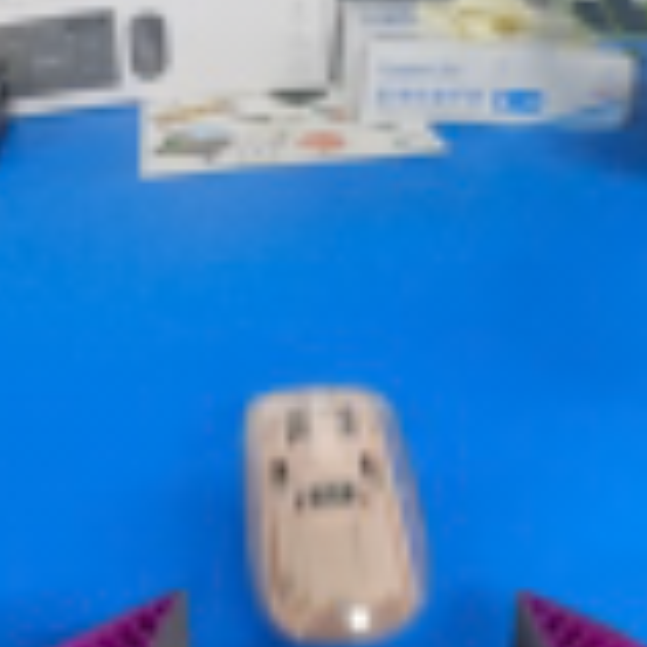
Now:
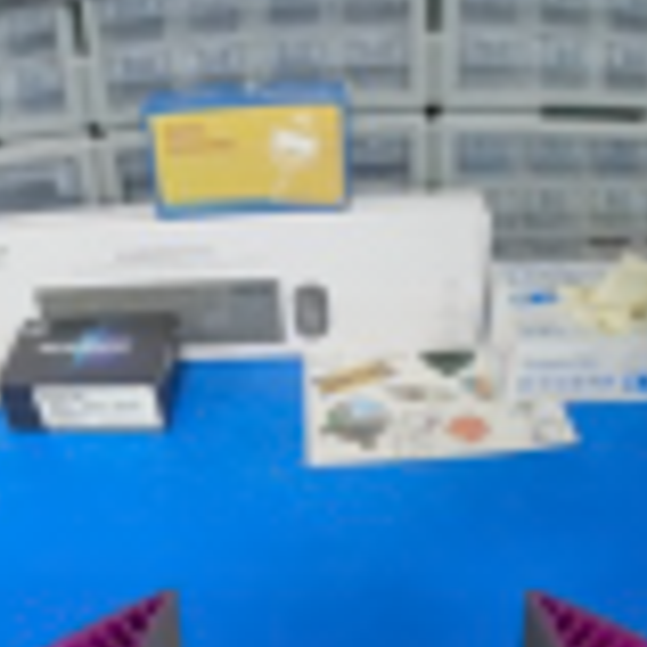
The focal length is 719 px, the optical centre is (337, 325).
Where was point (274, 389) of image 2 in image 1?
[107, 131]
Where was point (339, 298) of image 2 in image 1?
[178, 30]
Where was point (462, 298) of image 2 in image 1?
[312, 26]
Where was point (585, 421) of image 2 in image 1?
[454, 137]
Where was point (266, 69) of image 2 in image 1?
out of view
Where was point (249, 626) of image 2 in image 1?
[66, 321]
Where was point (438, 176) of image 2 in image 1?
out of view
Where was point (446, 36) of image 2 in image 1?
out of view
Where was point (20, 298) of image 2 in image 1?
out of view
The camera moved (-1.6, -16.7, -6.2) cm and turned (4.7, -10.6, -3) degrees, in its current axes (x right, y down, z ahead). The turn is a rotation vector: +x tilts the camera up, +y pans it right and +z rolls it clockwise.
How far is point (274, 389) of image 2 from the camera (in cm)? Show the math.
In image 1: (107, 131)
Lens distortion: too large to triangulate
Estimated depth ~ 61.4 cm
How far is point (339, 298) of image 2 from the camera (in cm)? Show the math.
In image 1: (178, 30)
Lens distortion: too large to triangulate
Estimated depth ~ 60.9 cm
